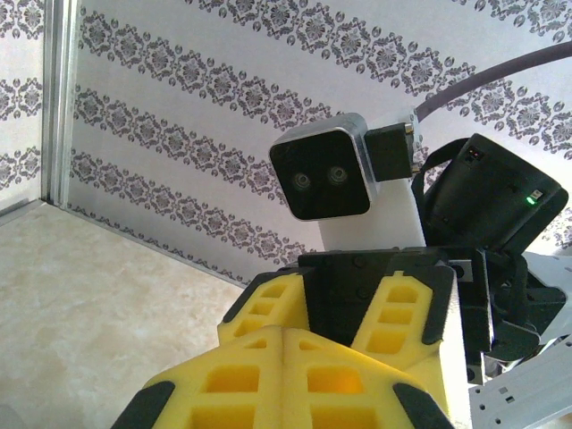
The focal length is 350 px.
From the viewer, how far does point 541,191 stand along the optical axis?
0.19 meters

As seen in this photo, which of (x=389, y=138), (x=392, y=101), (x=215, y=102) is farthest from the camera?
(x=215, y=102)

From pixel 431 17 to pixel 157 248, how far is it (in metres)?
0.67

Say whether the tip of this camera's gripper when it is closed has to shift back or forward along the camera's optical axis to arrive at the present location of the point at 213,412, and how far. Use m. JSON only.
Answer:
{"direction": "back", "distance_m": 0.034}

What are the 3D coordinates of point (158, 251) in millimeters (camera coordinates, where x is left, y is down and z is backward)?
(269, 75, -777)

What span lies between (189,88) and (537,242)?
680mm

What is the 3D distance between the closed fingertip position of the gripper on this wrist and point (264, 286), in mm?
64

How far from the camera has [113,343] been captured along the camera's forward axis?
19.87 inches

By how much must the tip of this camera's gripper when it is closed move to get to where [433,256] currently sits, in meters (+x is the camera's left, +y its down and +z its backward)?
(-0.060, -0.019, -0.044)

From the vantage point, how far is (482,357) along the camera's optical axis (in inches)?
6.07

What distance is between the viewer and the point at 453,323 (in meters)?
0.11

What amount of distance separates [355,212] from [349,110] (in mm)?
467

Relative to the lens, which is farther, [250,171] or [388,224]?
[250,171]

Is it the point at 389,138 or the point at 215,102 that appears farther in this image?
the point at 215,102

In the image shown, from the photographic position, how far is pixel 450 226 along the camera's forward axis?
208 millimetres

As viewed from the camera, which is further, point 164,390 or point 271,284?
point 271,284

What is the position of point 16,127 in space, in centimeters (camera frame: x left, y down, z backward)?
(47.0, -16.1, -62.0)

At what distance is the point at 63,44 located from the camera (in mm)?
606

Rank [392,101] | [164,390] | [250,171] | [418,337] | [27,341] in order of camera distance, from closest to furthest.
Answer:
1. [164,390]
2. [418,337]
3. [27,341]
4. [392,101]
5. [250,171]

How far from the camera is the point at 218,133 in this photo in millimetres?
647

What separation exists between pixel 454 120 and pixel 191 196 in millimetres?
497

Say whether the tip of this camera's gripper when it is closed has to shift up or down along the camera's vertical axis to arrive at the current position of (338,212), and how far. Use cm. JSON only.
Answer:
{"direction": "up", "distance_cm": 3.7}

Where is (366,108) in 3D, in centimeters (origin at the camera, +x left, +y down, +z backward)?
(-14.3, -17.9, -57.9)

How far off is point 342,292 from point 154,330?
462 millimetres

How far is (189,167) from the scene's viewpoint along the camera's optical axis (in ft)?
2.26

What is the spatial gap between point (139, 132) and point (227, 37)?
249mm

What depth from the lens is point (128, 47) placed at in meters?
0.61
